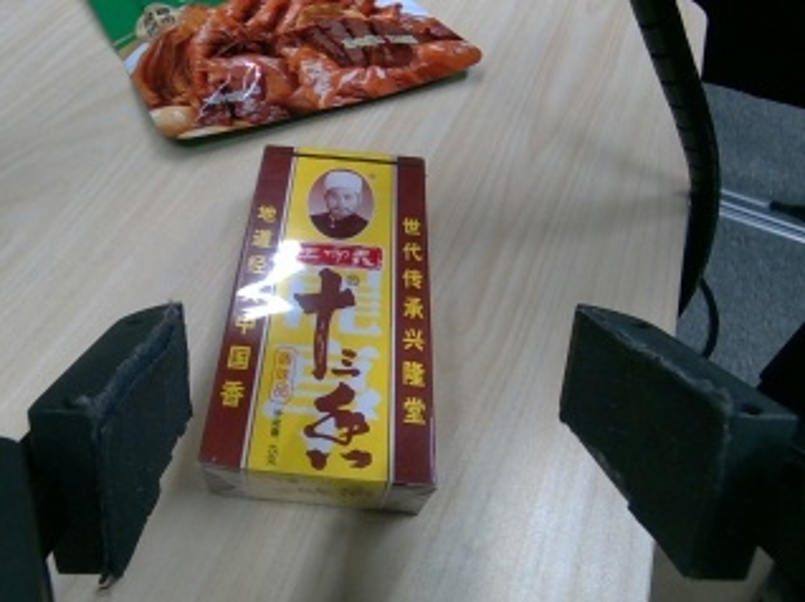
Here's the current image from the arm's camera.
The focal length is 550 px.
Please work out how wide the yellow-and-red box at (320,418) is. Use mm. 56
